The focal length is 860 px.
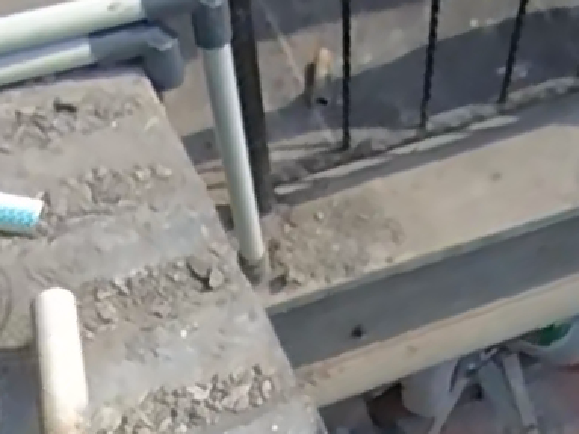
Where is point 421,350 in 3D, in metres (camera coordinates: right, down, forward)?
(0.197, 0.199, 1.284)

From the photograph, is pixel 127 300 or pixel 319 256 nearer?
pixel 127 300

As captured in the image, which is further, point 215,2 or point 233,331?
point 215,2

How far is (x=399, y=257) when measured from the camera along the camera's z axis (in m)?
1.017

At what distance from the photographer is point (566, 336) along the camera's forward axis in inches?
87.30

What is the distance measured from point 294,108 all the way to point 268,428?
0.732 metres

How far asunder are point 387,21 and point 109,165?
2.186ft

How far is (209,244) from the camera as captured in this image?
596 mm

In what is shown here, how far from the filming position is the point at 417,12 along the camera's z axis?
1.216 meters

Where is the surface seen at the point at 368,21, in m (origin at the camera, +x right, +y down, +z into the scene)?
(0.110, -0.273, 1.203)

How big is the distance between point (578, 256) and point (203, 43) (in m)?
0.799

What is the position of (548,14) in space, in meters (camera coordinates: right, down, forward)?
(0.364, -0.285, 1.205)

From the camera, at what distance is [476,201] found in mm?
1042

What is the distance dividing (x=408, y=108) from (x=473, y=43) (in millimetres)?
128

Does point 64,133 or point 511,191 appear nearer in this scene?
point 64,133

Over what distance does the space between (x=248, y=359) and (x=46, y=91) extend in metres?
0.273

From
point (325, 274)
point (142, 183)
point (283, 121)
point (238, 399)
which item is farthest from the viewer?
point (283, 121)

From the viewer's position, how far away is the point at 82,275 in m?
0.570

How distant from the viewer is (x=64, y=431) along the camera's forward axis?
1.474ft

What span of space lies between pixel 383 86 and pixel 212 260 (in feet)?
2.119

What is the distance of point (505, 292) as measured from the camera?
1286 mm

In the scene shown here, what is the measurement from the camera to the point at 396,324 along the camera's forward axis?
49.60 inches

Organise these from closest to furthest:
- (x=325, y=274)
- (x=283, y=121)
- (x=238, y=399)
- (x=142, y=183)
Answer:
1. (x=238, y=399)
2. (x=142, y=183)
3. (x=325, y=274)
4. (x=283, y=121)
